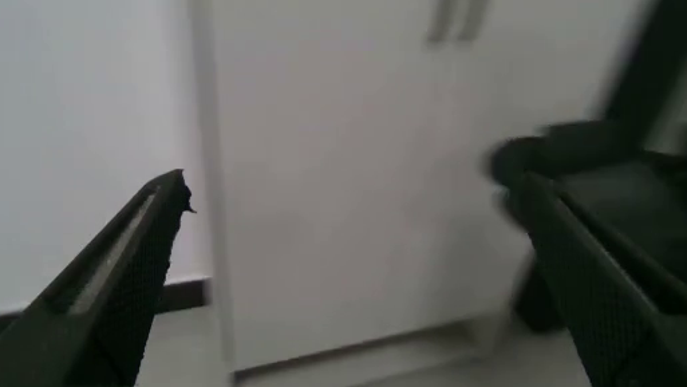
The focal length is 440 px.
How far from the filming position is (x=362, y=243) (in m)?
0.468

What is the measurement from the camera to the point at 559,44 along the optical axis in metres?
0.435

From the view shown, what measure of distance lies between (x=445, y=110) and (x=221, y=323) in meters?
0.315

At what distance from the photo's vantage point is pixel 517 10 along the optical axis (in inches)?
15.68

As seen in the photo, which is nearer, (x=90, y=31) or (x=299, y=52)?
(x=299, y=52)

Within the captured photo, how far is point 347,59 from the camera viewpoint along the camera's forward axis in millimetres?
354

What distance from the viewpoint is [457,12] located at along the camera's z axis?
374mm

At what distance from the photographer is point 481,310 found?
0.624m

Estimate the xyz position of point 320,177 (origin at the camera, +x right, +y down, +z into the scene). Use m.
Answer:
(-0.022, -0.015, 0.402)

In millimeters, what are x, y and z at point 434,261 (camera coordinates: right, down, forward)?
(107, 82, 529)

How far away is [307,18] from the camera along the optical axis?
0.324m

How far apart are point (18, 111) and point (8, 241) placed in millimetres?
180

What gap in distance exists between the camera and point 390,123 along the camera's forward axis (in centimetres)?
40.2

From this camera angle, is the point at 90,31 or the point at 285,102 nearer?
the point at 285,102

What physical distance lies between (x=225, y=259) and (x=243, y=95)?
16.0cm

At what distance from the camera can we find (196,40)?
29.9cm

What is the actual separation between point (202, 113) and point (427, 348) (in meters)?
0.597

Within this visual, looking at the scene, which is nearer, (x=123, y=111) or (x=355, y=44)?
(x=355, y=44)

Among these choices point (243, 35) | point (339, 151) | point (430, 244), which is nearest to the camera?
point (243, 35)

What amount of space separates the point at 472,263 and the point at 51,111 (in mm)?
539

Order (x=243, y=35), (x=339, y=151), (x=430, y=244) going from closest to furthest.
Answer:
(x=243, y=35) → (x=339, y=151) → (x=430, y=244)

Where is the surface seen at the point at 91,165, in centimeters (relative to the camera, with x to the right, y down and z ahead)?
(-32.1, -3.6, 53.2)

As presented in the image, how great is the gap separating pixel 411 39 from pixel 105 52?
0.350m
